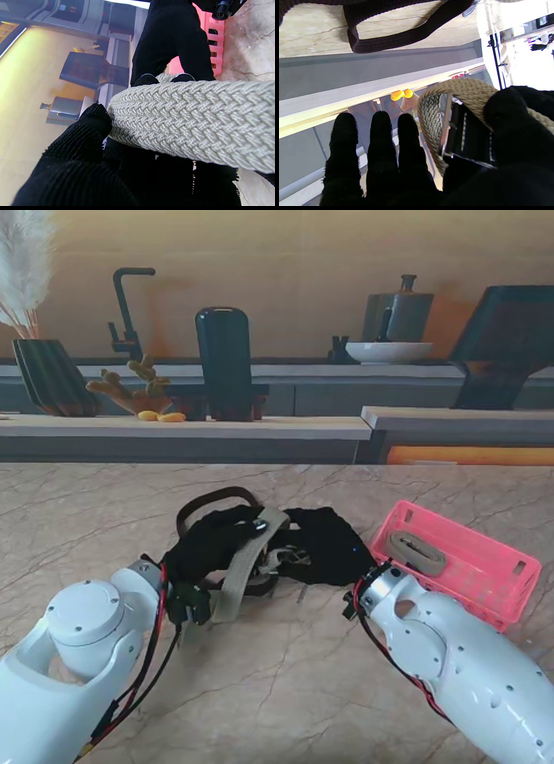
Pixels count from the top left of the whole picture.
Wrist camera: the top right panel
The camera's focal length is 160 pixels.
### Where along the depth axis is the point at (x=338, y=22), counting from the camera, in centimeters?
23.4 centimeters

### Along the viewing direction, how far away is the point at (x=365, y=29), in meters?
0.287 meters

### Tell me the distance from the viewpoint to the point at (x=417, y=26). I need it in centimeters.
35.8 centimeters

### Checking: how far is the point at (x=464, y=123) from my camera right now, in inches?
3.8 inches

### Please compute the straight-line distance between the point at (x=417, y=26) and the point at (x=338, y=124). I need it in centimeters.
32.0 centimeters

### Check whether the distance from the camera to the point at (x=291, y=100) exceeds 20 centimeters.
Yep

